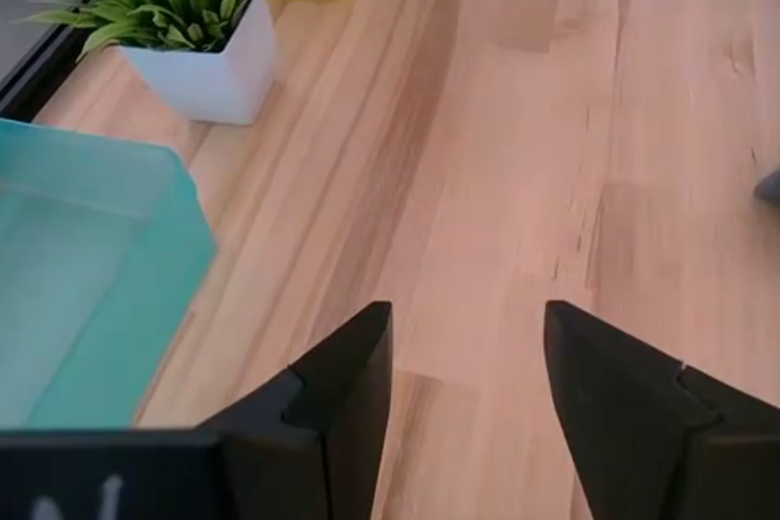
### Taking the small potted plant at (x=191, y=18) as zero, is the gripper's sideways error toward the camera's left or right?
right

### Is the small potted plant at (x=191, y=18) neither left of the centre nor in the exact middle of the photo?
no

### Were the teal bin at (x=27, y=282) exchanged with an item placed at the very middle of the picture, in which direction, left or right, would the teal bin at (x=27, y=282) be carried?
right

